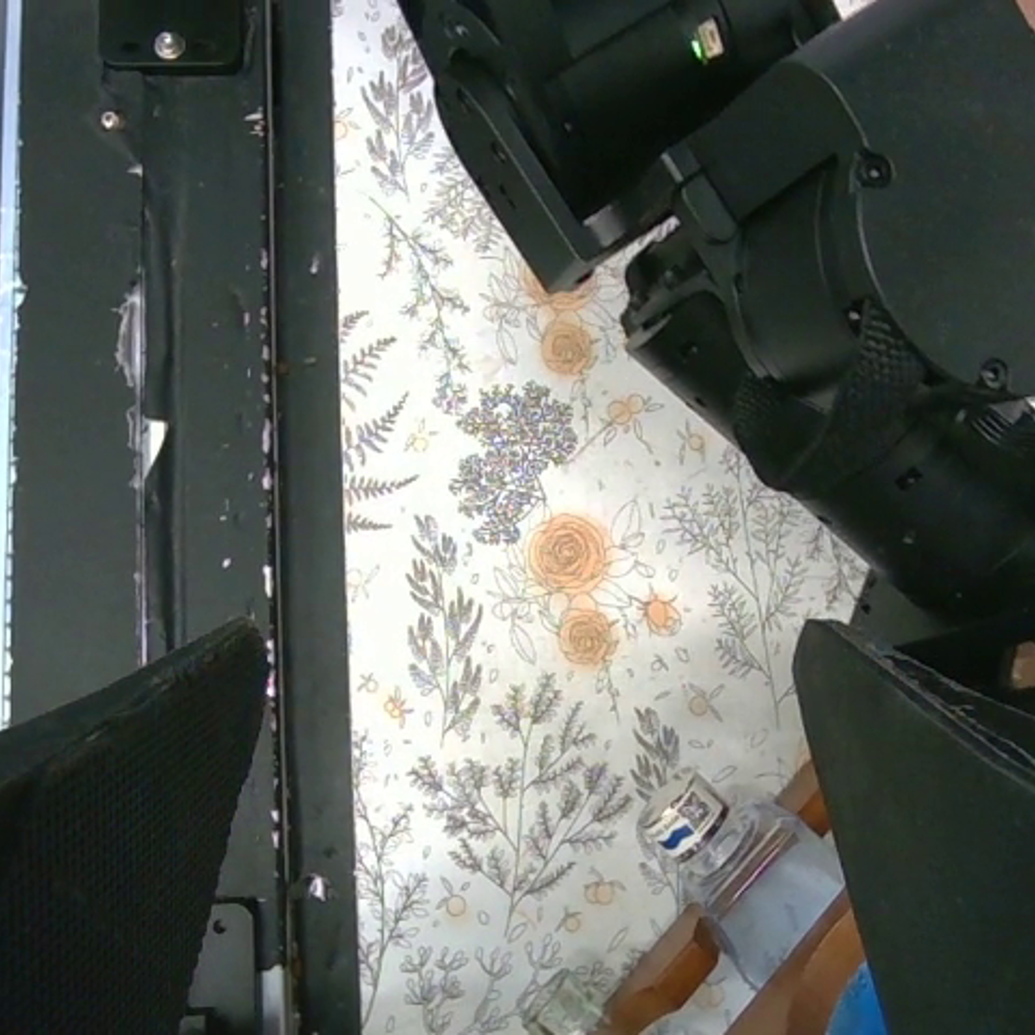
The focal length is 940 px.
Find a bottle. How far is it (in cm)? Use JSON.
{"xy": [755, 867], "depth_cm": 36.5}
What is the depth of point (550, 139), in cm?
19.7
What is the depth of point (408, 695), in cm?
44.5
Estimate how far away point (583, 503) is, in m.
0.468
